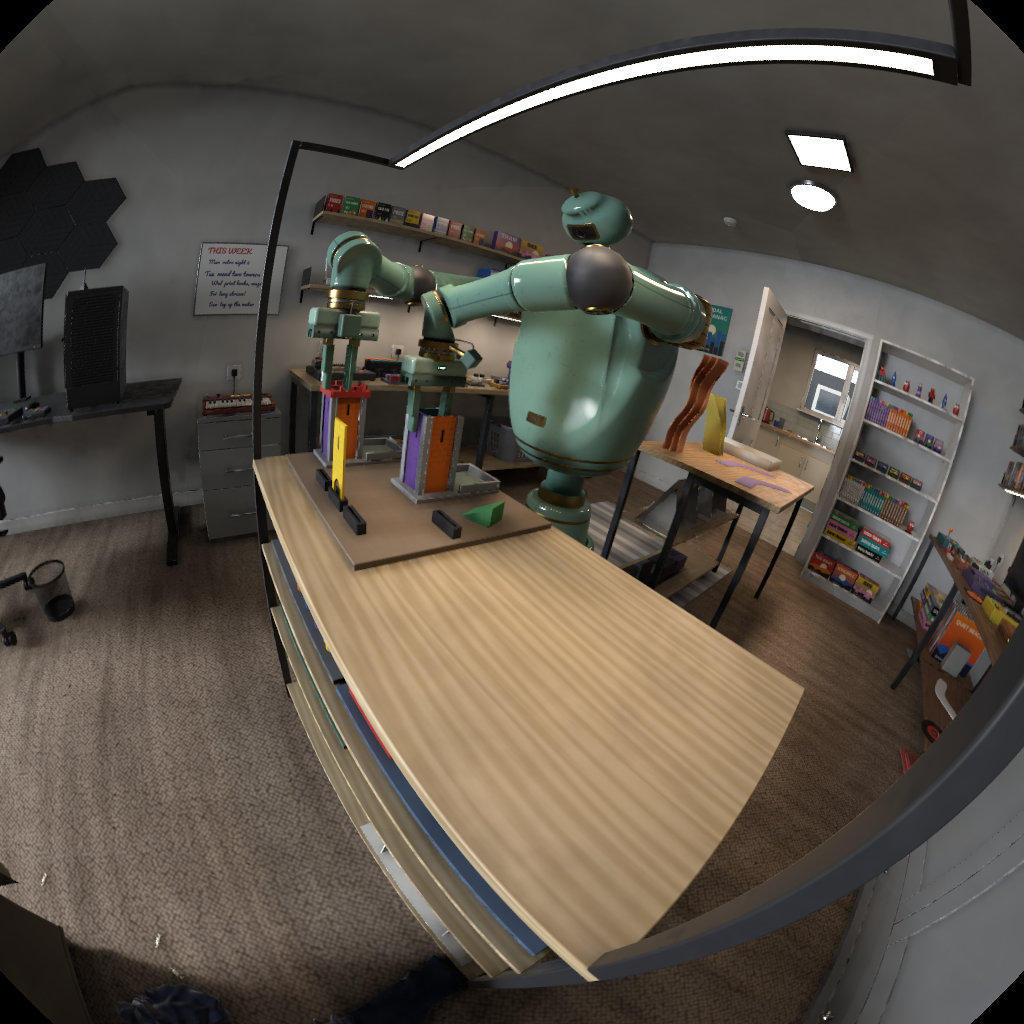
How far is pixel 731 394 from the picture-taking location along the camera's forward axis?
3306mm

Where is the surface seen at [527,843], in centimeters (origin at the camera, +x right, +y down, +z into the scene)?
(1.2, 25.2, 24.5)

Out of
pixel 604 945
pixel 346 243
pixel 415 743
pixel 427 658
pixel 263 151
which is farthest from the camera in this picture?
pixel 263 151

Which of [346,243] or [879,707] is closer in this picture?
[346,243]

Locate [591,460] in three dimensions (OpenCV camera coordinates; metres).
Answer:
(0.170, -0.110, 0.872)

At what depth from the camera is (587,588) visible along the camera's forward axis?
0.604 metres

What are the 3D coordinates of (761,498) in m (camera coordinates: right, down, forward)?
(0.933, -0.051, 1.358)

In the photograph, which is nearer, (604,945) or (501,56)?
(604,945)

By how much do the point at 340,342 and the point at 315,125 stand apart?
143.0 centimetres

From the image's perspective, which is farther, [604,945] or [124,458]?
[124,458]

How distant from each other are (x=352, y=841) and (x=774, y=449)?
615.0 cm

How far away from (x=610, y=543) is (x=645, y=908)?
180.4 centimetres

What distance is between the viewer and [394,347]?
249.4 centimetres

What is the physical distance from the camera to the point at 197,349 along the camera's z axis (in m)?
1.698

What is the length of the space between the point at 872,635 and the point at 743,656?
2.761 meters

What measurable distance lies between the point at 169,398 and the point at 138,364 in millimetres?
702

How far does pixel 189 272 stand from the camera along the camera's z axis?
4.817ft

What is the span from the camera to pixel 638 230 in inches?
130.09

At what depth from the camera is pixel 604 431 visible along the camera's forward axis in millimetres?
818

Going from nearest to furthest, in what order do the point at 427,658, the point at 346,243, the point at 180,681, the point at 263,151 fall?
the point at 427,658
the point at 346,243
the point at 180,681
the point at 263,151

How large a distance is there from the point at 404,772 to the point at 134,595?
182.0 centimetres

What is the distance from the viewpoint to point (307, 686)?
0.779 metres

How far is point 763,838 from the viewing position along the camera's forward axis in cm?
85.0
